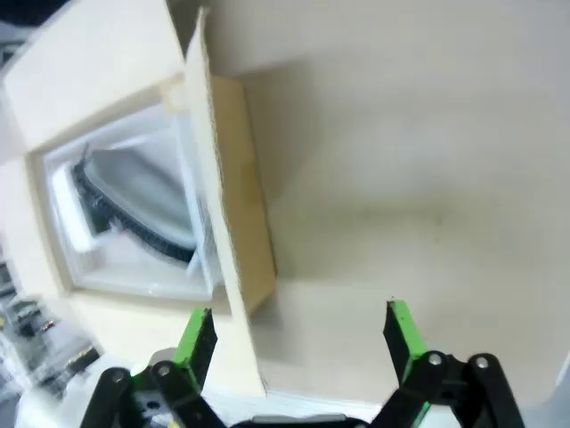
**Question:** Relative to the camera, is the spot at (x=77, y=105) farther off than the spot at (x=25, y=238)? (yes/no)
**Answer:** no

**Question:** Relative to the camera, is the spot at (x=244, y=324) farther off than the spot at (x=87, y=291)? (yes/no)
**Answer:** no

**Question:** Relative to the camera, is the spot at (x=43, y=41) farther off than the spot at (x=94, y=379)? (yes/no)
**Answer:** no

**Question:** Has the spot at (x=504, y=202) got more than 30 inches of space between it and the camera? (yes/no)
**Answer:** no

